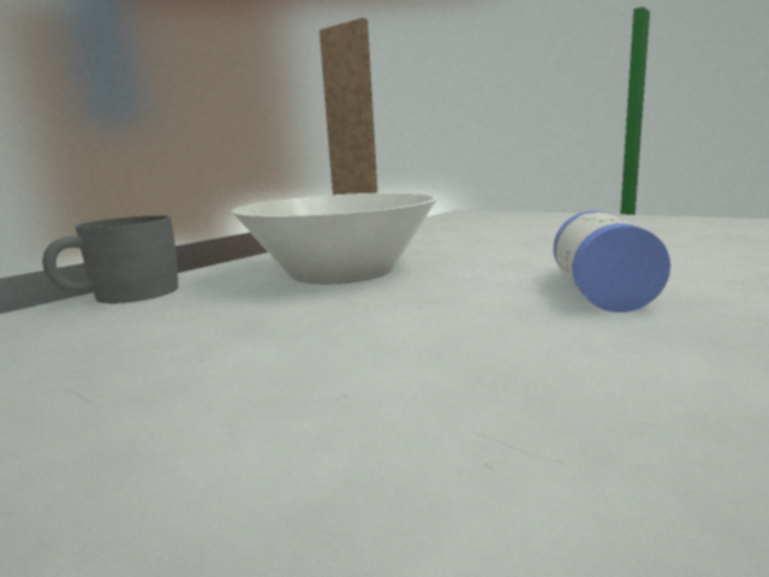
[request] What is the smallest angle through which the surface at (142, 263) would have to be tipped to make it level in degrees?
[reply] 87
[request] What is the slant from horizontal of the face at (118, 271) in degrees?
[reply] 86
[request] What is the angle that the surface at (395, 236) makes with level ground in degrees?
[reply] 55
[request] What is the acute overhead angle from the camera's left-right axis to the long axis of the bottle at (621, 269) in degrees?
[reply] 82
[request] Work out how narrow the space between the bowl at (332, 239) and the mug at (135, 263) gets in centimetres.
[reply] 5.6
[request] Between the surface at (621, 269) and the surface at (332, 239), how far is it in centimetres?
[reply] 22.3
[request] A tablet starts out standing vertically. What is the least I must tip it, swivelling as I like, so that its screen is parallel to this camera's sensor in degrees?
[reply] 15
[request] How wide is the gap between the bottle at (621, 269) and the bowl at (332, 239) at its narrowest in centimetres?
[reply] 11.2
